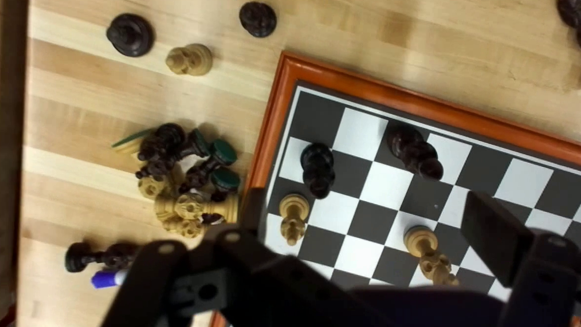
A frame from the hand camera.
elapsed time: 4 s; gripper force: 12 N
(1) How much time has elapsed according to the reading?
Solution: The elapsed time is 4 s.
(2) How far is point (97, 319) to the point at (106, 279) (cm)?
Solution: 7.4 centimetres.
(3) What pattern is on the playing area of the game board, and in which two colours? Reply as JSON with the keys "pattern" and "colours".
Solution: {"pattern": "checkered", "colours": ["black", "white"]}
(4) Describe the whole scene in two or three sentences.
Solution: A chessboard with a reddish-brown wooden border lies on a light wooden surface, with a few dark and light chess pieces standing on it. More chess pieces are heaped and scattered beside the board. Black gripper parts cover some of the lower part of the view.
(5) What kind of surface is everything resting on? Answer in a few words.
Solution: A light wooden tabletop
